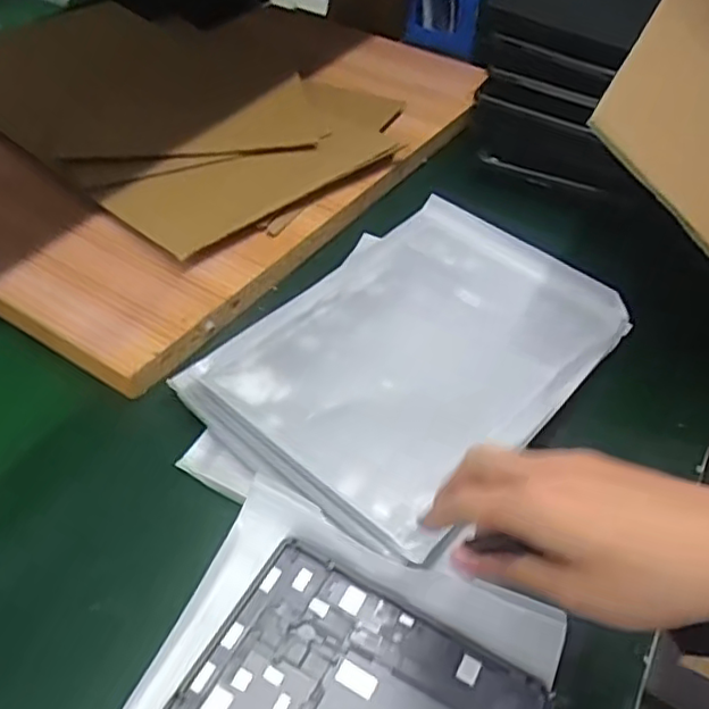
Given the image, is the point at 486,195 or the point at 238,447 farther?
the point at 486,195

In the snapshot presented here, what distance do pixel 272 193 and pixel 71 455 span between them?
307 mm

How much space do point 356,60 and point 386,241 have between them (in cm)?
35.6

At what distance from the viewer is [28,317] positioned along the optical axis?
51.0cm

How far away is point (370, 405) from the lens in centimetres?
46.1

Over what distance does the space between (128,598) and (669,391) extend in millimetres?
504

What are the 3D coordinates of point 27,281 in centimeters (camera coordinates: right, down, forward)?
(-25.0, -5.6, 53.2)

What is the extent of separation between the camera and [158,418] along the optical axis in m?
0.474

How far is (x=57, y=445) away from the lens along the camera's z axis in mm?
457

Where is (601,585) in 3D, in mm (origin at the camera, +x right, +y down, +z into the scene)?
(101, 94, 283)

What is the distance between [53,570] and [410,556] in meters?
0.205

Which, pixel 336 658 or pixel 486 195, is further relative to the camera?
pixel 486 195

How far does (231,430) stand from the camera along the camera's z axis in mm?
451

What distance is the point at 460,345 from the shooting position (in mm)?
511

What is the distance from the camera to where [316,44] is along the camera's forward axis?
0.907 metres

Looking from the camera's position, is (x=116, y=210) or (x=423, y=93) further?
(x=423, y=93)

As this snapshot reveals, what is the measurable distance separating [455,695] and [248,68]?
821 mm

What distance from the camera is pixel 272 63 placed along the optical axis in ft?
3.036

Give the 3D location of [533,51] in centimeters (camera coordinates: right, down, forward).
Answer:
(16.3, -27.6, 63.3)

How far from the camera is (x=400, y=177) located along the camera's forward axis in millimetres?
680

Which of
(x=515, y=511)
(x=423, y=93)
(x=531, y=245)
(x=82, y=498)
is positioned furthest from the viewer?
(x=423, y=93)

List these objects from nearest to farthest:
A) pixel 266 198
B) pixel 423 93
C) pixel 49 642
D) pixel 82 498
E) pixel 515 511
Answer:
pixel 515 511 < pixel 49 642 < pixel 82 498 < pixel 266 198 < pixel 423 93
